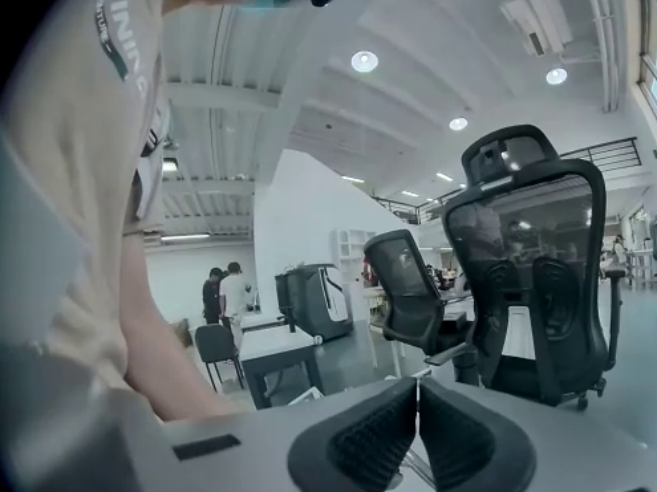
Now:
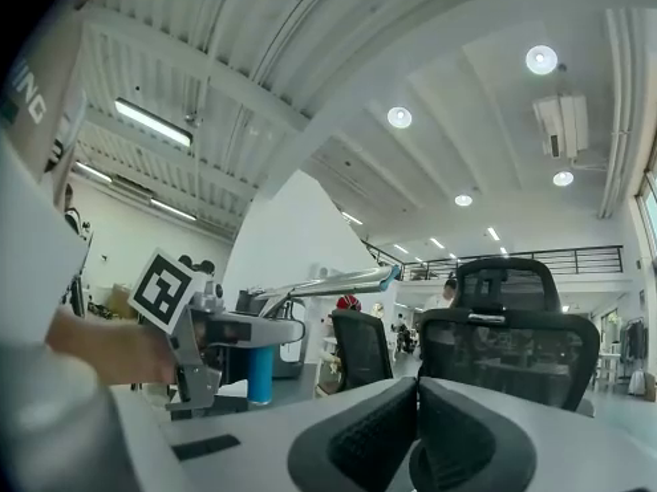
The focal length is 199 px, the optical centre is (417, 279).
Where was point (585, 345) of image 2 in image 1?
[590, 183]
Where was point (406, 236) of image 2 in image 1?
[411, 179]
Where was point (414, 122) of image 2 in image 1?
[381, 61]
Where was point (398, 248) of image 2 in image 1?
[407, 194]
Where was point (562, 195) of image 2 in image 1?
[560, 94]
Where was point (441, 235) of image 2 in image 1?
[446, 167]
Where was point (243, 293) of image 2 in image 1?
[278, 277]
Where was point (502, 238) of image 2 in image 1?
hidden
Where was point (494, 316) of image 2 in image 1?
[503, 179]
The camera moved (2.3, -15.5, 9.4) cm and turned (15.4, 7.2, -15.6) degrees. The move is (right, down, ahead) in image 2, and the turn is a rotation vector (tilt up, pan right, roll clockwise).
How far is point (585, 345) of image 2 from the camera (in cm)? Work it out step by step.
In image 1: (590, 183)
Lens distortion: too large to triangulate
Depth ≈ 35.4 cm
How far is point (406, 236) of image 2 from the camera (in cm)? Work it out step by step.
In image 1: (411, 179)
Lens distortion: small
With the camera's turn undone = (411, 179) rotated by (-15.4, -7.2, 15.6) degrees = (406, 237)
Disparity in y = 237 − 236 = 1 px, too small to triangulate
Depth ≈ 684.4 cm
